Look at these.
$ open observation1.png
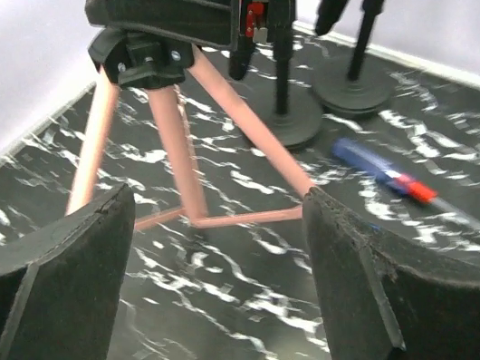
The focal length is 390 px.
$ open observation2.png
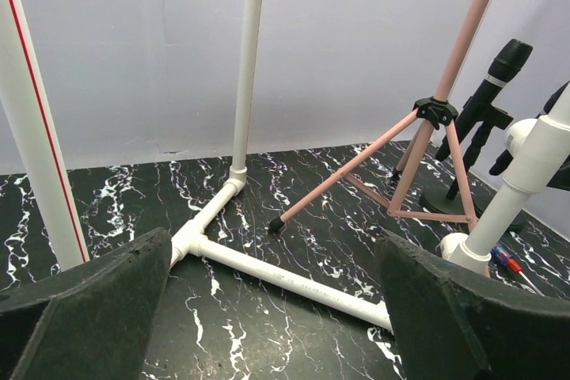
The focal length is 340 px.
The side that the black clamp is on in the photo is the right.
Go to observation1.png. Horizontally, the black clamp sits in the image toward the left.
